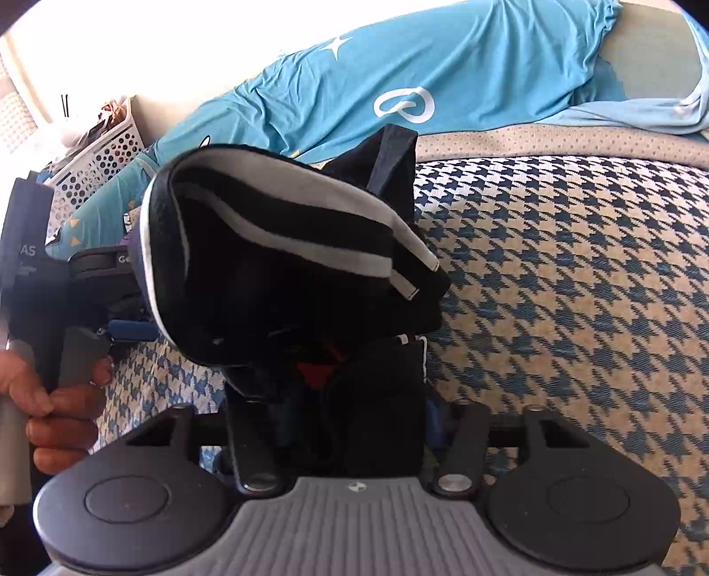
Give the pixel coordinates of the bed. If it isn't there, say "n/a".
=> column 576, row 275
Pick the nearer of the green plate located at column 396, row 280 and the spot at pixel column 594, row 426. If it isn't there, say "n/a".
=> n/a
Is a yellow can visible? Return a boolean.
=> False
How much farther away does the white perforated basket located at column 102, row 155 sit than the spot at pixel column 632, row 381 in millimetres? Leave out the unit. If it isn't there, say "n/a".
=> 429
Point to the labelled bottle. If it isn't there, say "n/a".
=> n/a
